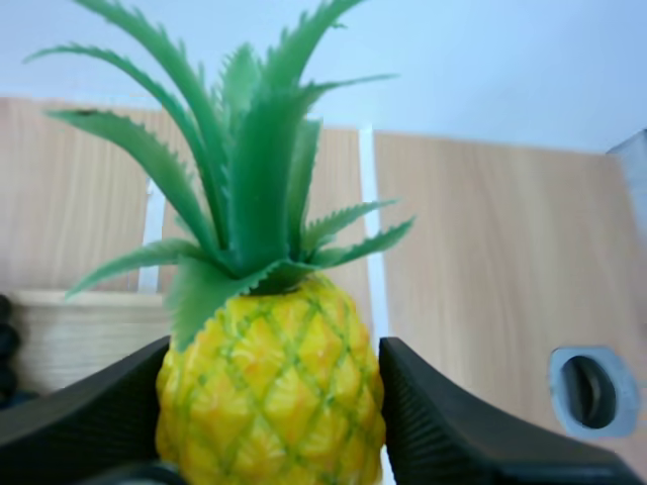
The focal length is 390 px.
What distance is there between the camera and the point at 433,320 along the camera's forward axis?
0.302m

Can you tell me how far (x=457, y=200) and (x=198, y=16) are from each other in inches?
9.43

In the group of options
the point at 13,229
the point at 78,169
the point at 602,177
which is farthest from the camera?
the point at 602,177

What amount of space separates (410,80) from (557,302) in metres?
0.220

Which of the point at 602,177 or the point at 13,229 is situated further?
the point at 602,177

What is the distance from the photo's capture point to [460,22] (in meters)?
0.239

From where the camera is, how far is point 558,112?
0.329 meters

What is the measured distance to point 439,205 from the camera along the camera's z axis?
335 millimetres

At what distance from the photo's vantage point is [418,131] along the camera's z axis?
13.81 inches

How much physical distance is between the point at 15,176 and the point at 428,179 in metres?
0.314

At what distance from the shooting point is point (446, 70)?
0.912 ft

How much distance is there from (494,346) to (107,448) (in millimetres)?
289

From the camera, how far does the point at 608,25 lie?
244mm

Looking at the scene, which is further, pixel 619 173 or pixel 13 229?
pixel 619 173

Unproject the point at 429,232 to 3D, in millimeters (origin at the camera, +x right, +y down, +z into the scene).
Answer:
(85, -11, 325)

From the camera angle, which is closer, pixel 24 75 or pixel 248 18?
pixel 248 18

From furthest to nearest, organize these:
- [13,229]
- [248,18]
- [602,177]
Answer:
[602,177], [13,229], [248,18]

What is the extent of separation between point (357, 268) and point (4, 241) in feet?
0.796

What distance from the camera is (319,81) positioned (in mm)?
285

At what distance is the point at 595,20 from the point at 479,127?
0.117 metres

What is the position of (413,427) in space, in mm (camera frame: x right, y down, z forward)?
(19, 39, 84)

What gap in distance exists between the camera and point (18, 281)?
0.253 meters

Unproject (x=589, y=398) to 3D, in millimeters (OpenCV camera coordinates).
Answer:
(211, 122, 310)
